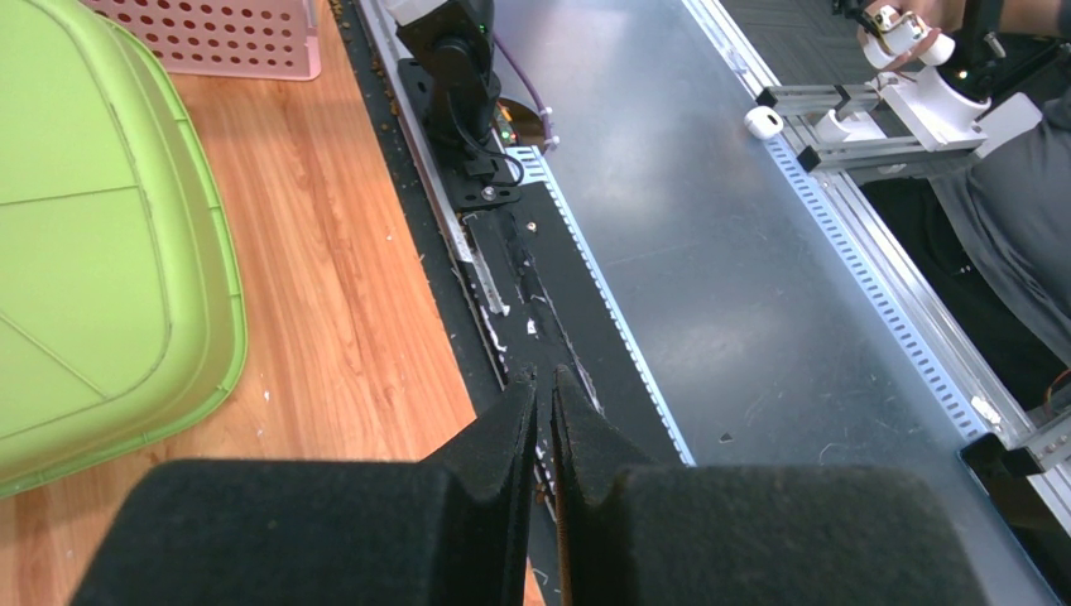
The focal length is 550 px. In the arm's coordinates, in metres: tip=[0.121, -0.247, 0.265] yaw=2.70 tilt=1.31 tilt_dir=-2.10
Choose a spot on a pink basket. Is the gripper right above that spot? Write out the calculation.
Pink basket: pixel (210, 37)
Spot straight below the gripper: (426, 481)
Gap right in the picture ~ -0.208 m
Gap up in the picture ~ 0.320 m
Picture right, in the arm's axes = (cos(yaw), sin(yaw)) = (cos(2.70), sin(2.70)) = (-0.904, 0.427)
Picture up, in the arm's axes = (-sin(yaw), cos(yaw)) = (-0.427, -0.904)
Move = gap right * picture right + gap up * picture up = -0.208 * (-0.904, 0.427) + 0.320 * (-0.427, -0.904) = (0.051, -0.378) m
Goal = tip + move = (0.121, -0.247) + (0.051, -0.378) = (0.172, -0.625) m
Distance to move = sqrt(0.051**2 + (-0.378)**2) = 0.381 m
Lined up (within 0.02 m)? 0.381 >= 0.02, so no
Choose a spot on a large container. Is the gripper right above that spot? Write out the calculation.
Large container: pixel (120, 291)
Spot straight below the gripper: (426, 481)
Gap right in the picture ~ -0.158 m
Gap up in the picture ~ 0.057 m
Picture right, in the arm's axes = (cos(yaw), sin(yaw)) = (cos(2.70), sin(2.70)) = (-0.904, 0.427)
Picture up, in the arm's axes = (-sin(yaw), cos(yaw)) = (-0.427, -0.904)
Move = gap right * picture right + gap up * picture up = -0.158 * (-0.904, 0.427) + 0.057 * (-0.427, -0.904) = (0.118, -0.119) m
Goal = tip + move = (0.121, -0.247) + (0.118, -0.119) = (0.239, -0.366) m
Distance to move = sqrt(0.118**2 + (-0.119)**2) = 0.168 m
Lined up (within 0.02 m)? 0.168 >= 0.02, so no
